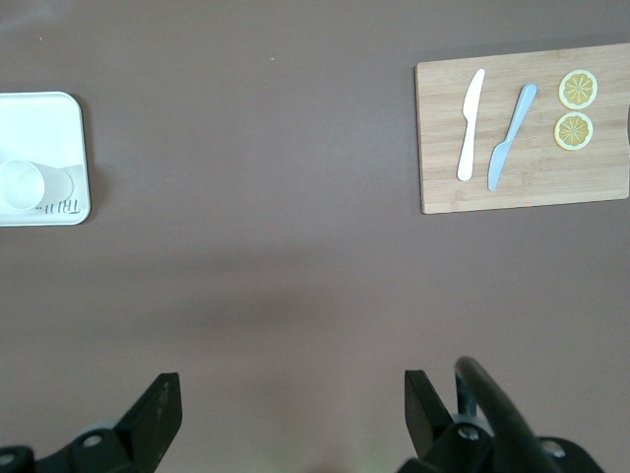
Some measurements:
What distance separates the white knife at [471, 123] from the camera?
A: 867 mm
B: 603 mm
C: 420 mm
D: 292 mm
B
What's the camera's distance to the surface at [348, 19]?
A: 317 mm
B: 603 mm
B
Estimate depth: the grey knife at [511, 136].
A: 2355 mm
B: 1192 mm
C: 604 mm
C
